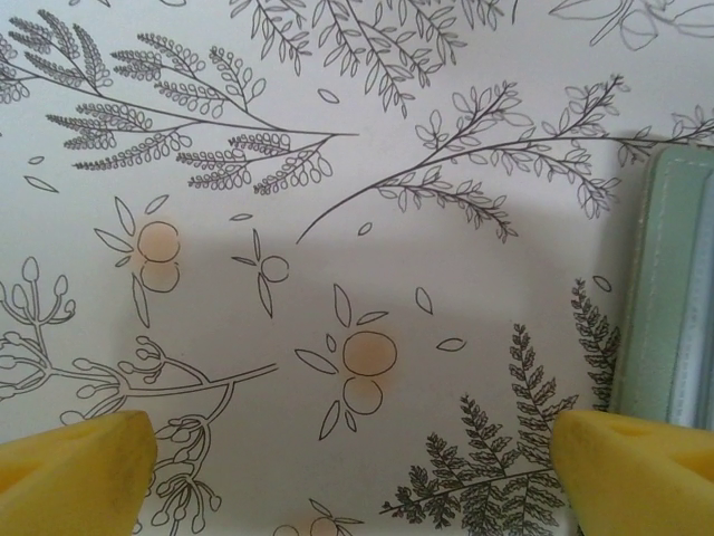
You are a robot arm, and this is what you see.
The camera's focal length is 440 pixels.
The range from the camera to the spot at pixel (357, 440) is 0.10 m.
Measured from the camera, the card holder at pixel (675, 279) is 0.10 m away.
From the viewpoint of this photo, the spot at pixel (501, 511) is 0.10 m away.
The spot at pixel (459, 176) sits 0.11 m from the camera.
The spot at pixel (170, 233) has a depth from the camera of 0.11 m.
Of the spot at pixel (615, 496) and the spot at pixel (105, 293), the lower depth value goes to the spot at pixel (615, 496).
The camera sees the spot at pixel (260, 266) at a depth of 0.11 m.
